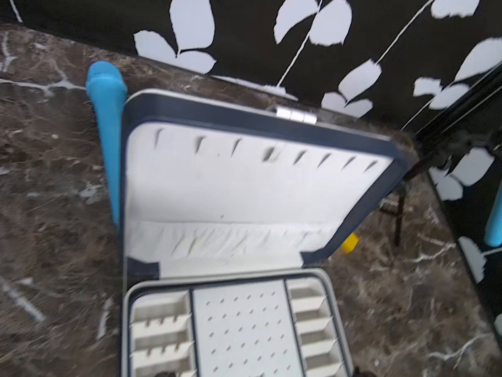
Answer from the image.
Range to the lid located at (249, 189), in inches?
9.7 inches
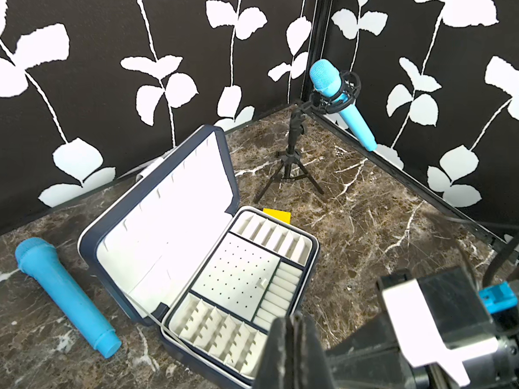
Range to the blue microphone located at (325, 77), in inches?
19.3 inches
